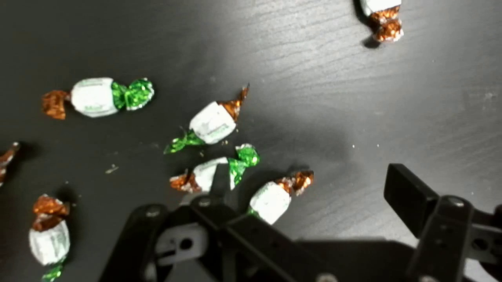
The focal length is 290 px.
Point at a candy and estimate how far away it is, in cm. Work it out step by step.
Location: (98, 96)
Endpoints: (42, 101), (153, 94)
Apparent size = sqrt((153 - 42)**2 + (101 - 94)**2) = 111 px
Physical size ~ 6.1 cm
Distance from the camera = focal length * physical size / apparent size = 290 * 6.1 / 111 = 15.9 cm
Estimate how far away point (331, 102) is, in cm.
18.3
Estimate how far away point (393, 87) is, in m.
0.185
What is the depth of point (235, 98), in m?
0.179
